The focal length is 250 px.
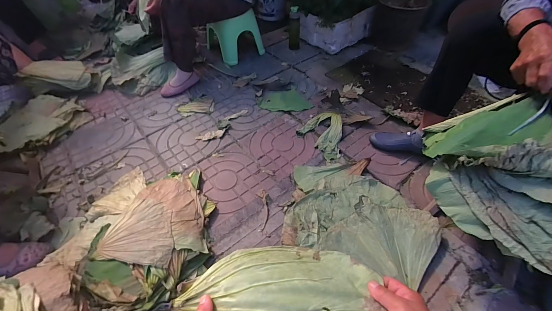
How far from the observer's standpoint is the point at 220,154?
1.082 meters

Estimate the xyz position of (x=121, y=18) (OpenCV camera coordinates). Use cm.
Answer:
(-114.5, -100.9, 185.5)

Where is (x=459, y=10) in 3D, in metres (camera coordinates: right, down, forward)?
(1.083, -0.855, 1.476)

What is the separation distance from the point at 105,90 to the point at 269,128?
3.178ft

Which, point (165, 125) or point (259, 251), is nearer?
point (259, 251)

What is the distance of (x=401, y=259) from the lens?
2.520 feet

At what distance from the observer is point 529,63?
0.597 m

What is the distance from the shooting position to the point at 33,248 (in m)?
0.791

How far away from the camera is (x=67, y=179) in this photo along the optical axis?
101.3cm

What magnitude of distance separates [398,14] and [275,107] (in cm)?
98.2

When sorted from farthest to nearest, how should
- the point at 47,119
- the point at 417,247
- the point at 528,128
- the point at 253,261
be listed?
the point at 47,119 → the point at 417,247 → the point at 528,128 → the point at 253,261

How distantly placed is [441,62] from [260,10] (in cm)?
147.5

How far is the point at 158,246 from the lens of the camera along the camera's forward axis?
75.8 cm

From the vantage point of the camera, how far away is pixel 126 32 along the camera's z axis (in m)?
1.606

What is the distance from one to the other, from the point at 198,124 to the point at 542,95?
3.880ft

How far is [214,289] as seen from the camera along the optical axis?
0.349 m

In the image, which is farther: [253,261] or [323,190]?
[323,190]

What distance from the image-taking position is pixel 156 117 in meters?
1.256

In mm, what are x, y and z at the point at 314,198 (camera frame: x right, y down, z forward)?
(138, 155, 900)

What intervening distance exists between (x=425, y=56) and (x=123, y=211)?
1762 mm

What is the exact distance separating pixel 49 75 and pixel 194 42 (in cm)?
78.0

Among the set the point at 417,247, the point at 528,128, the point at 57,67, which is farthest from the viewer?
the point at 57,67

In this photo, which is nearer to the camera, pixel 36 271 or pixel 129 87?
pixel 36 271
